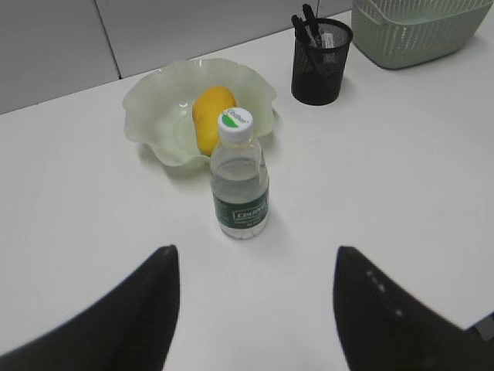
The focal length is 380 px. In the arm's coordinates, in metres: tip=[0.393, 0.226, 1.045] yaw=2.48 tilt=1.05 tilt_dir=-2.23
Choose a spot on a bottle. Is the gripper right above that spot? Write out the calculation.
Bottle: pixel (239, 171)
Where the gripper would land: below the image
Offset right in the image ≈ -0.012 m
Offset up in the image ≈ 0.176 m
Image right, in the arm's axes = (cos(yaw), sin(yaw)) = (cos(2.48), sin(2.48)) = (-0.789, 0.614)
Image up, in the arm's axes = (-sin(yaw), cos(yaw)) = (-0.614, -0.789)
Move = offset right × image right + offset up × image up = -0.012 × (-0.789, 0.614) + 0.176 × (-0.614, -0.789) = (-0.099, -0.146) m
Target = tip + move = (0.393, 0.226) + (-0.099, -0.146) = (0.294, 0.080) m
Distance to move = √((-0.099)² + (-0.146)²) = 0.176 m
Lined up (within 0.02 m)? 0.176 ≥ 0.02, so no
